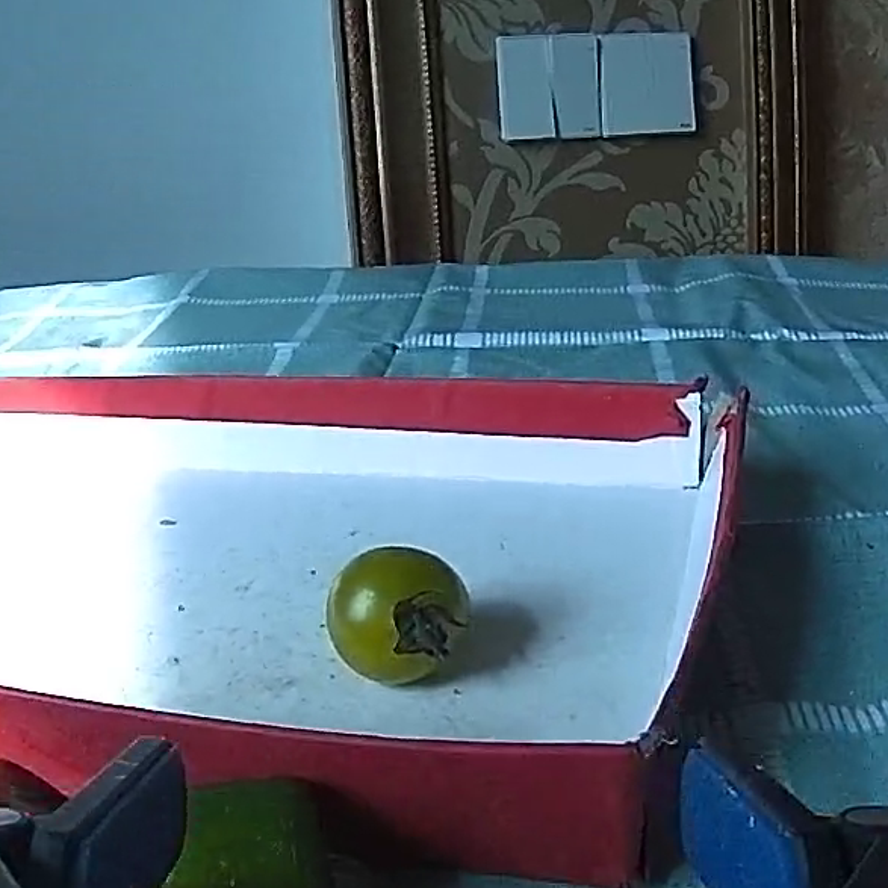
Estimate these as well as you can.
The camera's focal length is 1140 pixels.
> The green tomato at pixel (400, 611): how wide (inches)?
1.3 inches
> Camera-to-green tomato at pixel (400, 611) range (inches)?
10.3 inches
